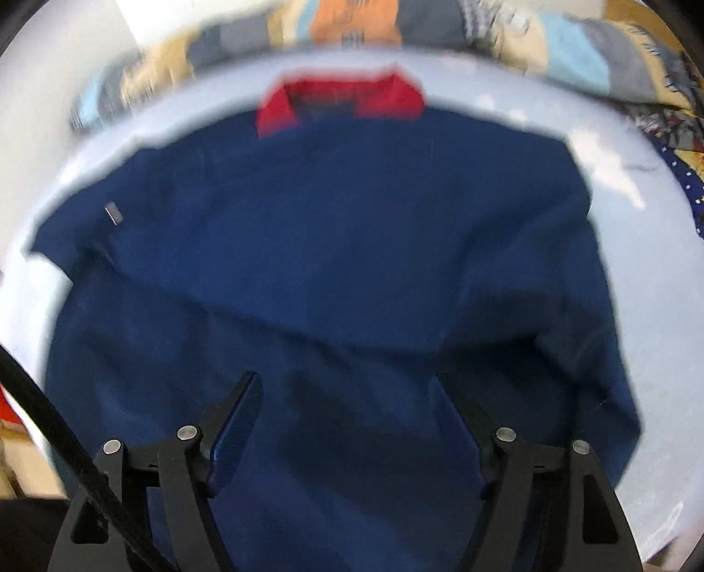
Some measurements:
Which one is more distant from the lens: the spot at (232, 526) or the spot at (239, 77)?
Answer: the spot at (239, 77)
I'd like the distance from the camera to the spot at (270, 296). Use centimeters.
Answer: 17.2cm
From the camera's point of view, which is nearer: the spot at (533, 171) or the spot at (445, 516)?
Answer: the spot at (445, 516)
What distance separates the spot at (493, 457) from the camera in centimeters?
Answer: 6.0cm
Less than 7.4cm between the lens and the spot at (268, 274)?
Answer: no
Measure the spot at (493, 457) to the spot at (239, 77), straight line. Use centimeters.
Answer: 62.5cm
